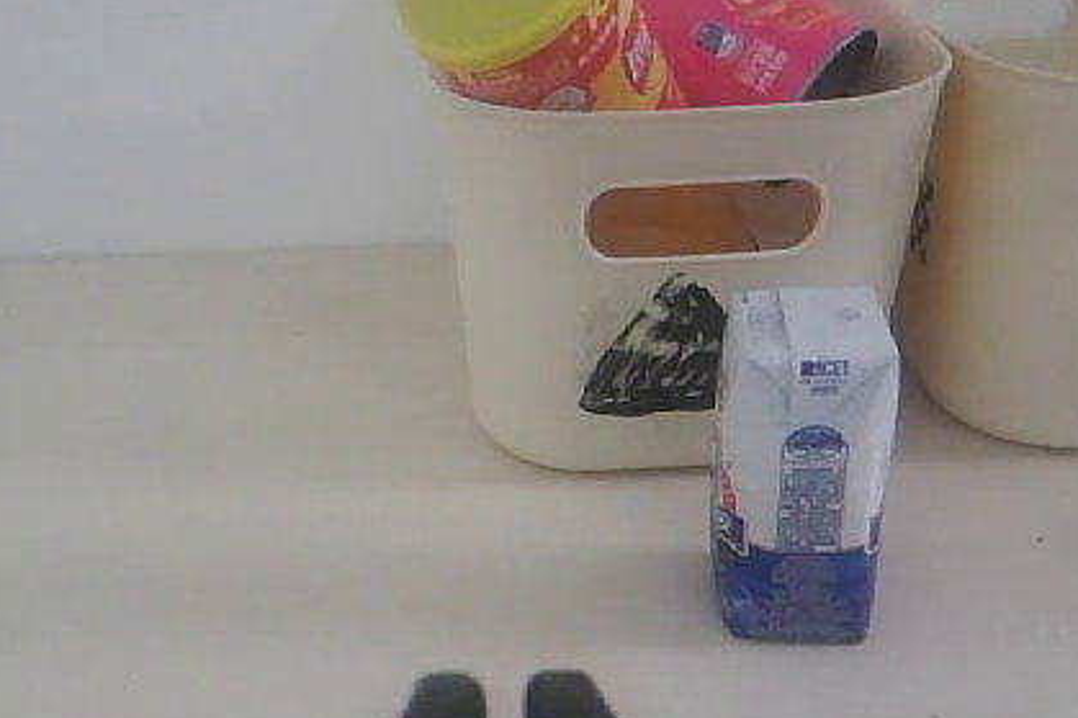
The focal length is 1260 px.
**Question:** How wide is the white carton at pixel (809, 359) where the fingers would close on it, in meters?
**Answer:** 0.048

